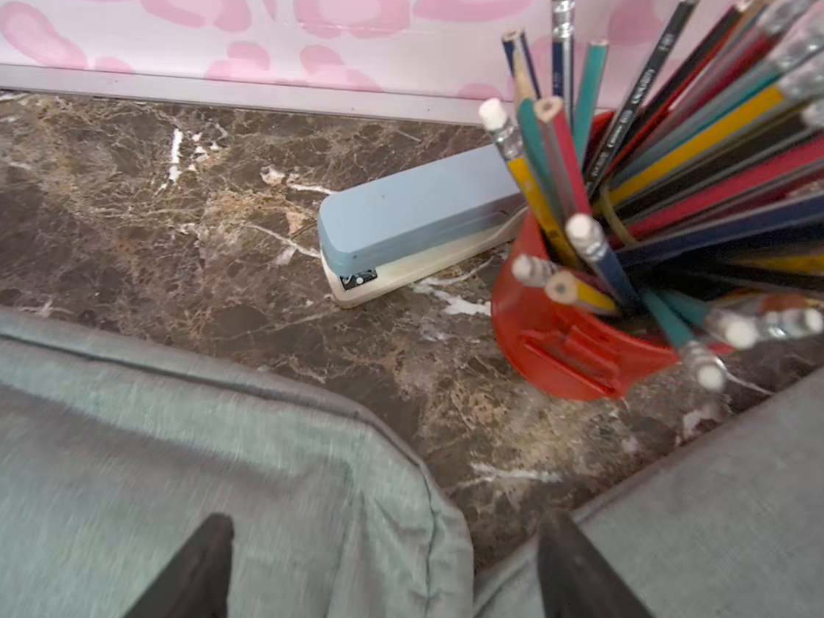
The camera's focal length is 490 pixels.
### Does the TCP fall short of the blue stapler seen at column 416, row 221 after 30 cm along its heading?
Nope.

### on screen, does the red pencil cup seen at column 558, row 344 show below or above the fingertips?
Above.

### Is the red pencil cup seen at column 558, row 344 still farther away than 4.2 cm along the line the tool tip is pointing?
Yep.

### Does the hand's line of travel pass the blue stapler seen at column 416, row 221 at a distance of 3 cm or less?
Yep.

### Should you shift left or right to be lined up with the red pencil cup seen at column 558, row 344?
Right.

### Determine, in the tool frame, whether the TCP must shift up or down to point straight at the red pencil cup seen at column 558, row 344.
Down.

